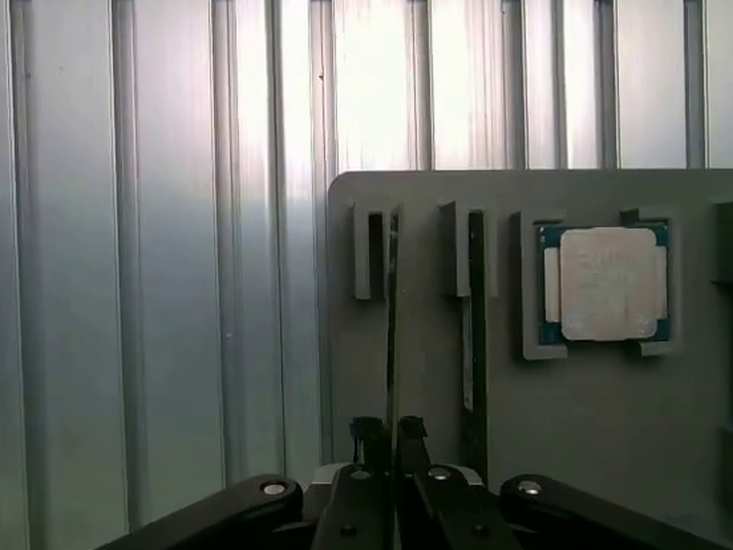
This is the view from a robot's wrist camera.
measured distance the grey holder at (587, 413) to the square silver-topped processor chip at (603, 284) (mm) = 55
pixel (685, 219) → pixel (588, 191) length (mm) = 43
Distance (pixel (343, 366), pixel (438, 33)) (mm) = 142
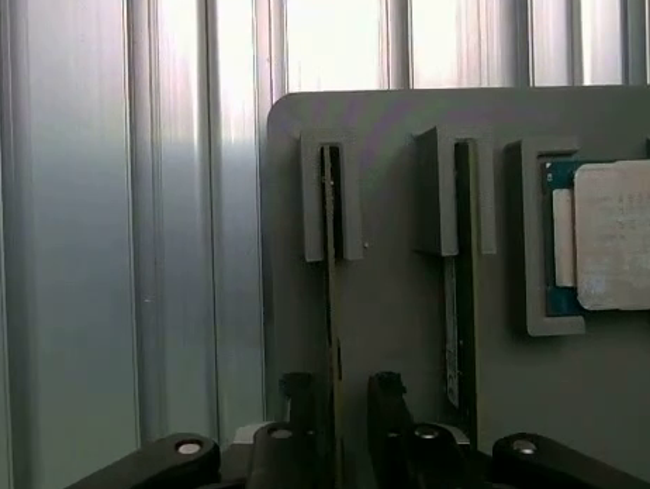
measured distance the ram at (329, 299) to the processor at (629, 236) (mm) = 89
pixel (358, 90) → the grey holder at (396, 158) length (mm) = 24
Distance (pixel (144, 10), pixel (263, 237)) (mm) = 81
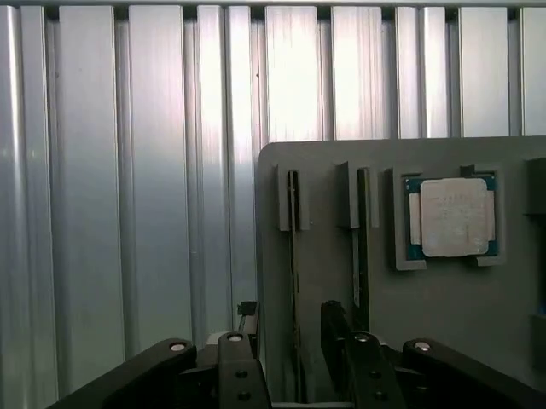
measured distance the ram at (295, 256) to pixel (380, 123) (mm) = 96
pixel (343, 87) → pixel (148, 248) length (mm) = 151
Distance (pixel (298, 76), pixel (14, 68)) (mm) = 166
